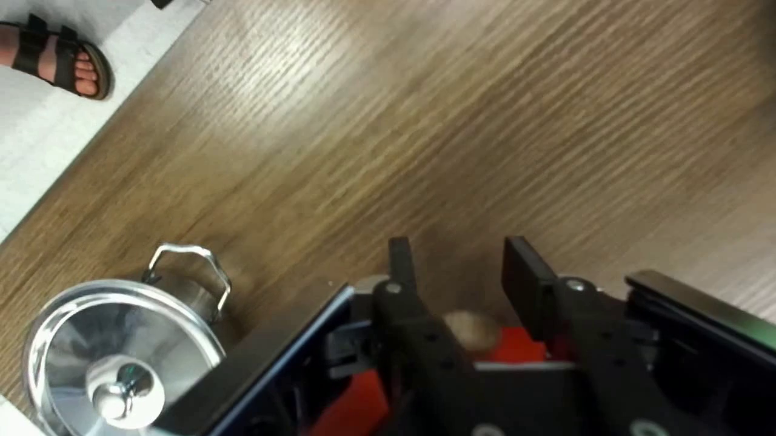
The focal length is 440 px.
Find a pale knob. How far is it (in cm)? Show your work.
Pixel: (473, 330)
Edges: (460, 310), (492, 350)
Size in the image = sqrt((492 - 460)^2 + (350 - 310)^2) = 51 px
Physical size: about 2.5 cm
Depth = focal length * physical size / size in the image = 440 * 2.5 / 51 = 21.6 cm
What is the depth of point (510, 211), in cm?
19.8
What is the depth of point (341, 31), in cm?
18.9
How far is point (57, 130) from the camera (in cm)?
96.5
